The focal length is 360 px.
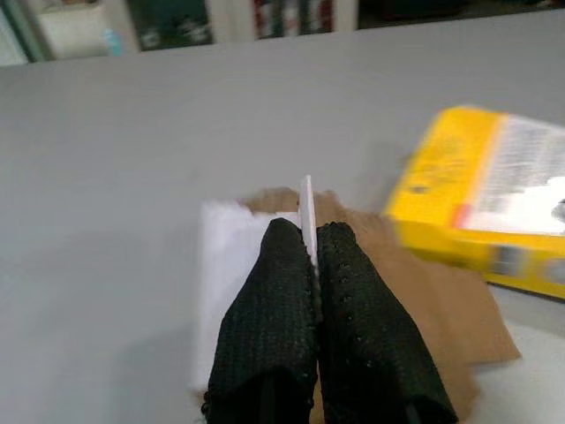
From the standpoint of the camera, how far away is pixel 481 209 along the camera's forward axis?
0.19 meters

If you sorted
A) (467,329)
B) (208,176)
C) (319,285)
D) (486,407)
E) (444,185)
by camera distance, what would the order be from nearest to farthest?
(319,285) → (486,407) → (467,329) → (444,185) → (208,176)

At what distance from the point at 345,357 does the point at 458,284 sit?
14.6cm

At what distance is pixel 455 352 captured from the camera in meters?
0.16

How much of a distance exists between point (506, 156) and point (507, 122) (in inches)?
1.05

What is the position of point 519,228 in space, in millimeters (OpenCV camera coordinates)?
(125, 10, 187)

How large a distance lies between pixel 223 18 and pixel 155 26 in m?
0.20

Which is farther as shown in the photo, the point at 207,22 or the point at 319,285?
the point at 207,22

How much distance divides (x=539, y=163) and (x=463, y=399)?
14.5 centimetres

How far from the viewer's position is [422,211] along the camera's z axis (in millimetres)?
192

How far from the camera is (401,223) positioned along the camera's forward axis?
191 millimetres

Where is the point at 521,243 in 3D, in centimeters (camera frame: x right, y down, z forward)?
(11.2, 1.6, 16.7)

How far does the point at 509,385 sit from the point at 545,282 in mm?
51

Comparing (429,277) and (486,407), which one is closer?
(486,407)

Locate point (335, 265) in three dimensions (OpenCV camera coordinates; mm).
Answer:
(11, 11, 74)

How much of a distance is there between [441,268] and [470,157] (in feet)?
0.25

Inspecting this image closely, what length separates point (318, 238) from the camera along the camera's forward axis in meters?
0.09

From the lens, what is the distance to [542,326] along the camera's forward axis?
0.552ft

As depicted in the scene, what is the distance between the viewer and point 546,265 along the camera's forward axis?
16.3 cm

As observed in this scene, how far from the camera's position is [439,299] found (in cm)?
17.8

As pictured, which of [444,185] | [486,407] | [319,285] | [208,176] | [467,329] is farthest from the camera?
[208,176]

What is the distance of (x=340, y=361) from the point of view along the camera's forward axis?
2.47 inches

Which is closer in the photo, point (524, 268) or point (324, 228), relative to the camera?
point (324, 228)
